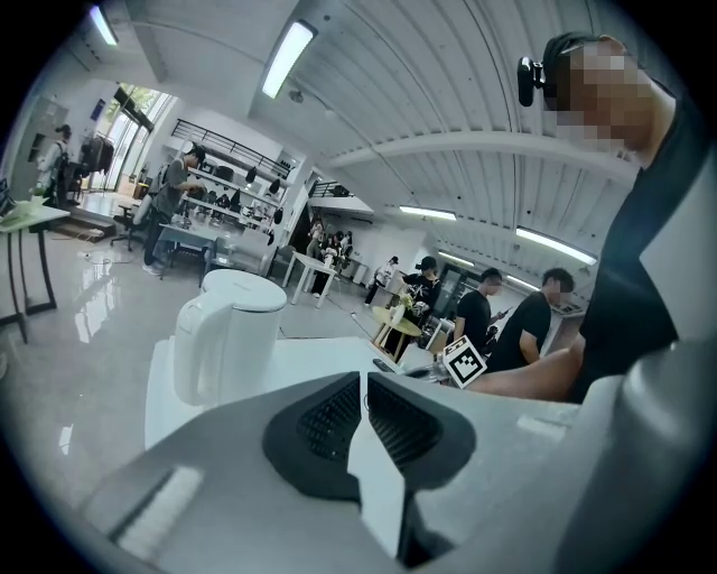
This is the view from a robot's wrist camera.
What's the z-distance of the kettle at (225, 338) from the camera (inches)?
~6.8 in
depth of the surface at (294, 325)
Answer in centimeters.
~209.9 cm
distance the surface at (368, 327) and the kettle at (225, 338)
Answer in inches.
~121.6 in
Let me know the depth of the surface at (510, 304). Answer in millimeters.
~3902 mm
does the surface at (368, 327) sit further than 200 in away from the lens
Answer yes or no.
No
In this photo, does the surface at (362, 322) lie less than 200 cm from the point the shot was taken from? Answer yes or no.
No
